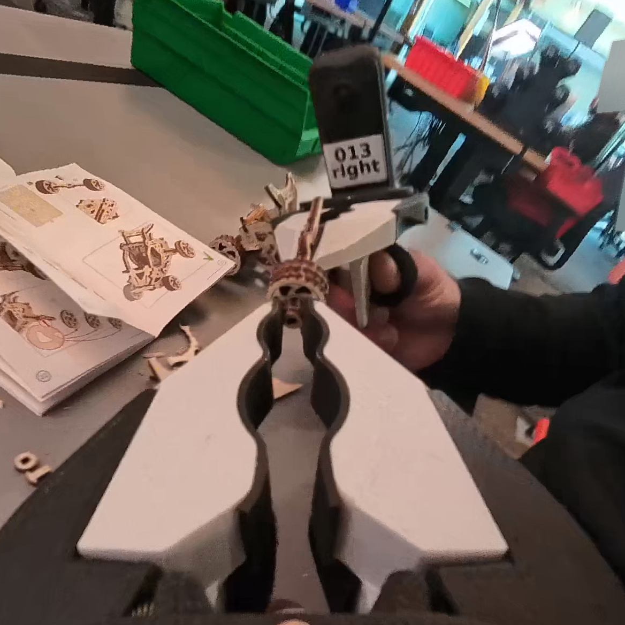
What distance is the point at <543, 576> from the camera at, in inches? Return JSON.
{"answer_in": 2.3}
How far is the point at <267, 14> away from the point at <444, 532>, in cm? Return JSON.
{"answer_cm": 416.2}
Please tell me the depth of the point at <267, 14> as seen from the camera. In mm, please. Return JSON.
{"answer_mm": 3518}
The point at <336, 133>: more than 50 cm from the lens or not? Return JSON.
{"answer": false}
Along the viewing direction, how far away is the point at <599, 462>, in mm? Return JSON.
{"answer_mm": 235}
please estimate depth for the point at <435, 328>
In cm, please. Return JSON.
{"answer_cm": 30.8}
